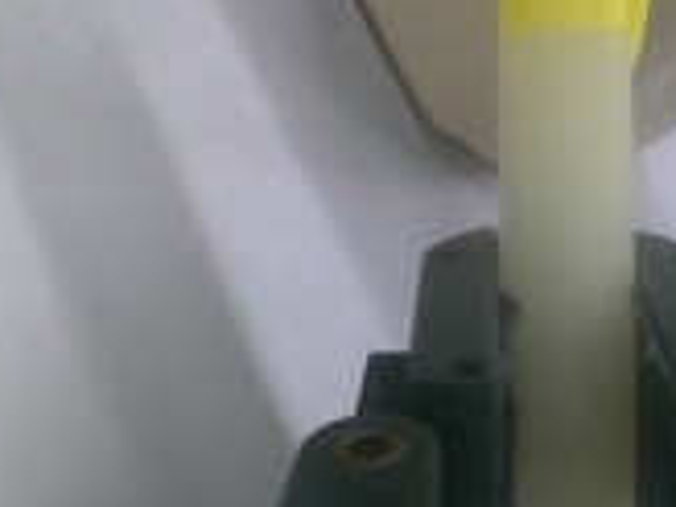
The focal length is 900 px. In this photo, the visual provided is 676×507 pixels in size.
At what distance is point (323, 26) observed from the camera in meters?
0.19

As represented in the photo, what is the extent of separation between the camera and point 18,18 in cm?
15.8

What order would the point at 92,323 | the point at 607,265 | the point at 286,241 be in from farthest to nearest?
1. the point at 286,241
2. the point at 92,323
3. the point at 607,265

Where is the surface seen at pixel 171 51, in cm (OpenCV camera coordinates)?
(-2.9, -3.7, 16.9)

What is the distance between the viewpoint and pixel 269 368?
0.15m

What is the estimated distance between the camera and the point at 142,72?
163 millimetres

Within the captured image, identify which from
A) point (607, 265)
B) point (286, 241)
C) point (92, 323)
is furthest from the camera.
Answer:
point (286, 241)

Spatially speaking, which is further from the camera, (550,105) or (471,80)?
(471,80)

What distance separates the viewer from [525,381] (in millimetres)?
86

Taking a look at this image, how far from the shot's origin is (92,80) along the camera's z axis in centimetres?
15.8

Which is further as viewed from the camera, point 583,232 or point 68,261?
point 68,261

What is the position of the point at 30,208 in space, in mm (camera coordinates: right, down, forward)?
(-45, -7, 142)

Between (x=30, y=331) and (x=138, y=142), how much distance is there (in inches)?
1.53

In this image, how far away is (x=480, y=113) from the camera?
17.4 cm

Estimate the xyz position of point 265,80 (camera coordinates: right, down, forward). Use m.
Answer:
(-0.013, -0.033, 0.176)

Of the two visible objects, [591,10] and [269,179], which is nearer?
[591,10]

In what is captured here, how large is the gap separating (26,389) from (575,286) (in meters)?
0.08

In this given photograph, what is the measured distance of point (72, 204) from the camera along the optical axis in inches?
5.71

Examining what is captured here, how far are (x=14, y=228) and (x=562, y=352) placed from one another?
88 millimetres

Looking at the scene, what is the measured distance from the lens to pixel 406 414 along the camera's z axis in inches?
2.93

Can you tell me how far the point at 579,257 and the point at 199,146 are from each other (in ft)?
0.30

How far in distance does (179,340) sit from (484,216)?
7.3 cm
